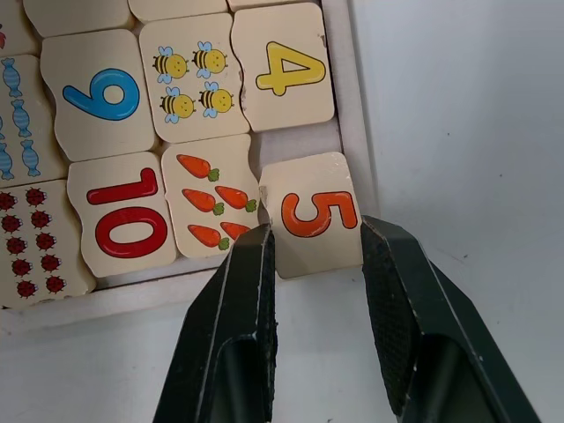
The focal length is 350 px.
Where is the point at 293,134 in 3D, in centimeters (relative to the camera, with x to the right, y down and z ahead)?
(0.4, -2.2, 10.5)

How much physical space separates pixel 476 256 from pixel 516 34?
73mm

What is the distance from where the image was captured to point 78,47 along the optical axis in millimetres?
97

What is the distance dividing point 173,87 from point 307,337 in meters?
0.088

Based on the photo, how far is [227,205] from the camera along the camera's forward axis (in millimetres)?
105

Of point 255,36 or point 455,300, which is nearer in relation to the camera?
point 455,300

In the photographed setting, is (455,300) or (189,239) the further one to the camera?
(189,239)

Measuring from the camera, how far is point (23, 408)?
0.366 ft

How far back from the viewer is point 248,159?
0.346ft

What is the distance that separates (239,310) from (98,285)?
66mm

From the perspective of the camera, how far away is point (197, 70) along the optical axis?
0.100 metres

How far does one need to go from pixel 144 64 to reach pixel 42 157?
4.1 centimetres

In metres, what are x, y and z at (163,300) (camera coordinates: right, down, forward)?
(-0.037, 0.030, 0.109)

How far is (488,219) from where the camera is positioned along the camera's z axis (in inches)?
4.50

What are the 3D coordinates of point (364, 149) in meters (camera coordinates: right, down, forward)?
(0.026, -0.018, 0.108)

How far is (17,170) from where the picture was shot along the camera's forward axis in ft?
0.327

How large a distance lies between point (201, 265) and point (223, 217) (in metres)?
0.018

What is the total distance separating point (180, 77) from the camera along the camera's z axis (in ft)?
0.327

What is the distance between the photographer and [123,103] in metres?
0.099

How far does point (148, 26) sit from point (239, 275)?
0.250ft
